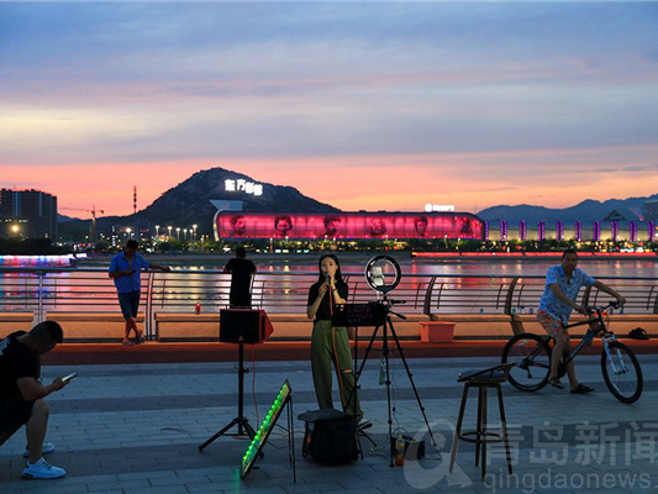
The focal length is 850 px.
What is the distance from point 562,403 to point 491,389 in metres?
1.25

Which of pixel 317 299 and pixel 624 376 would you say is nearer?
pixel 317 299

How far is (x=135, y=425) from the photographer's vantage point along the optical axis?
9262 millimetres

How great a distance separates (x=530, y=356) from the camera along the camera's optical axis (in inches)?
463

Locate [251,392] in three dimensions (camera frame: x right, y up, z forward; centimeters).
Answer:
(-106, -199, 1166)

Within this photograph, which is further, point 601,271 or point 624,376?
point 601,271

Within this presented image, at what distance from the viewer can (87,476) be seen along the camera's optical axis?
7.20 m

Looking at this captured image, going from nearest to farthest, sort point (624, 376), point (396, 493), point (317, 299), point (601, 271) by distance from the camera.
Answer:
point (396, 493), point (317, 299), point (624, 376), point (601, 271)

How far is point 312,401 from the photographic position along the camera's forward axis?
1078 centimetres

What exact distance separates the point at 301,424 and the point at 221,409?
1.14m

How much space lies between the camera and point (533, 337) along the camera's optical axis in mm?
11821

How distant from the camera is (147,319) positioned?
59.4ft

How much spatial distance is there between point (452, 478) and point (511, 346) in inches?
195

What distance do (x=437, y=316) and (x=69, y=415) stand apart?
10.9 meters

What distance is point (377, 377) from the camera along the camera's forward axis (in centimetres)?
1324

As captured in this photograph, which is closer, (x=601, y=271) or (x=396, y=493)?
(x=396, y=493)

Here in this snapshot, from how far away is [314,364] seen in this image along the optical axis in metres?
8.77

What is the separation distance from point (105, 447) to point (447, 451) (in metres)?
3.30

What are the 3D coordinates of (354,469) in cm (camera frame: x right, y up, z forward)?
(23, -197, 752)

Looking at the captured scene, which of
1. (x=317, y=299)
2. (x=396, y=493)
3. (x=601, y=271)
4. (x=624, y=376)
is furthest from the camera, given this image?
(x=601, y=271)

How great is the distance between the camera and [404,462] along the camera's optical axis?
25.5ft

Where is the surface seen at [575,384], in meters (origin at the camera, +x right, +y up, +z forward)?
(3.40, -1.90, 11.65)

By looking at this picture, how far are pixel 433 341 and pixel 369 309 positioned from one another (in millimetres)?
10984
